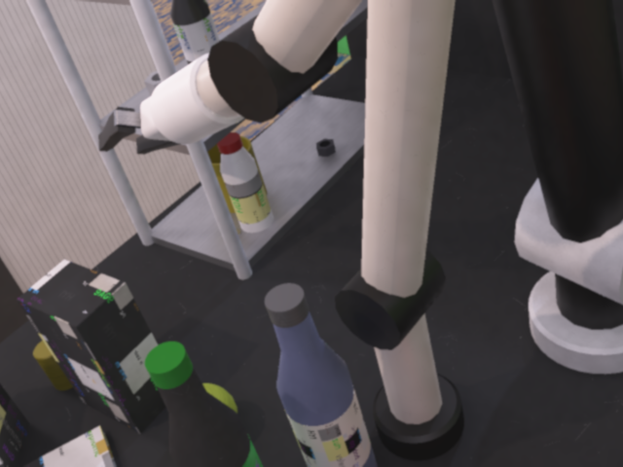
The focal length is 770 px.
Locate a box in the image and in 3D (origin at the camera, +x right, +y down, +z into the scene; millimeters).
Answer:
(96, 341), at (-202, 101, 728)

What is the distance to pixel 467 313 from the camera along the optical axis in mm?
828

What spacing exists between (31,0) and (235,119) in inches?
15.21

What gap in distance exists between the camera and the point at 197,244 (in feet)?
3.338

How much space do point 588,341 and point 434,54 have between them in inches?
15.73

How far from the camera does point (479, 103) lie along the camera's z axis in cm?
115.2

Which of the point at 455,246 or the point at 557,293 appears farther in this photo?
the point at 455,246

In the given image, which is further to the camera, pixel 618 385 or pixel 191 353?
pixel 191 353

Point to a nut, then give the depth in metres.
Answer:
[325, 147], 1.105 metres

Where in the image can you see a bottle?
(315, 387)

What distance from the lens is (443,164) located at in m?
1.052

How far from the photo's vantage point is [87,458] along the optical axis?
2.552 feet

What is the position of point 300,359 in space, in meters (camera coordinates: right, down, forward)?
(-0.009, 0.096, 0.587)

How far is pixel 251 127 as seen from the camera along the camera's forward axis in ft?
8.784

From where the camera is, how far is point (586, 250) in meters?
0.655

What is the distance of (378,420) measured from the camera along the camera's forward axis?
70.6 cm

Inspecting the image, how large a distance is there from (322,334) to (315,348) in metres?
0.267

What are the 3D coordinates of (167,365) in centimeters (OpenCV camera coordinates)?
(-10.1, 9.3, 54.2)

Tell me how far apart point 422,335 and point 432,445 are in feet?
0.388

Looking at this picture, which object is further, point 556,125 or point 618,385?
point 618,385
